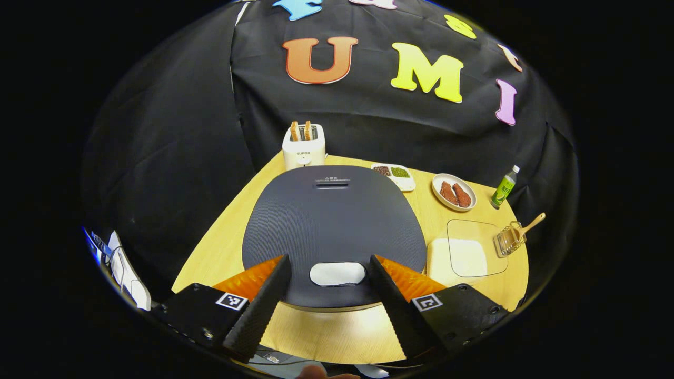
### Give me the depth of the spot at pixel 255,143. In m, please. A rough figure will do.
0.78 m or so.

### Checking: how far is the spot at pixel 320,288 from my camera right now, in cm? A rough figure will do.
Around 13 cm.

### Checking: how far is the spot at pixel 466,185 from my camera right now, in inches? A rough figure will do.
It's roughly 20 in from the lens.

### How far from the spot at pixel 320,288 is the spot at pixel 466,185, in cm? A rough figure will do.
Best guess: 64 cm.

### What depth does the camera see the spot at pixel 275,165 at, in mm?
I'd say 594 mm.

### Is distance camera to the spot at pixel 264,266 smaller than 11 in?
yes

